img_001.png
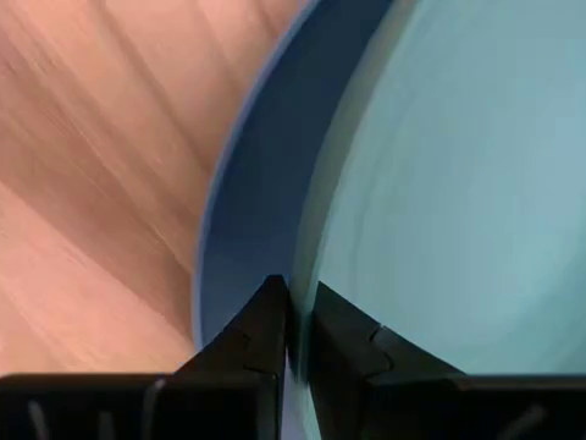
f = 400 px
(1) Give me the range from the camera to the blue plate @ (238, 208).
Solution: 13 cm
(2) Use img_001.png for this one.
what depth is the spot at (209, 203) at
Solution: 12 cm
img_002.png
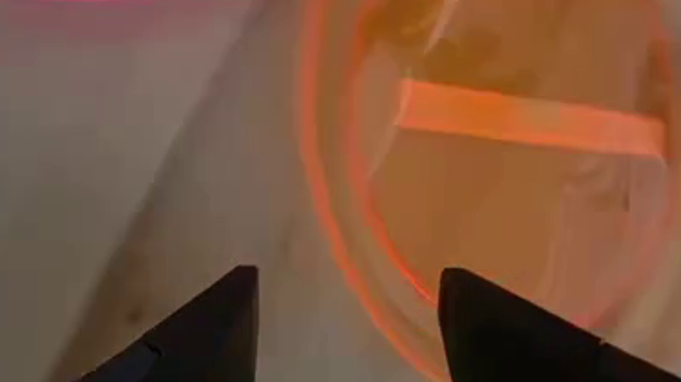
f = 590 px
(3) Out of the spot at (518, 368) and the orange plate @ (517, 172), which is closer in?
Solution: the spot at (518, 368)
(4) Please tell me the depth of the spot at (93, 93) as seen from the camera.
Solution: 11 cm
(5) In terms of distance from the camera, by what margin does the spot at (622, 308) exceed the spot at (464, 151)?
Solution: 3 cm
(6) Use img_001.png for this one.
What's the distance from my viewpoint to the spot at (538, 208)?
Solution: 17 cm
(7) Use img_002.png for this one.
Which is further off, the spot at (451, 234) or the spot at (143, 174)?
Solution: the spot at (451, 234)
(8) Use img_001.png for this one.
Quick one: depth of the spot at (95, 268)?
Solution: 11 cm
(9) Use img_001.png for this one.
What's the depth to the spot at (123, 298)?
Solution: 12 cm
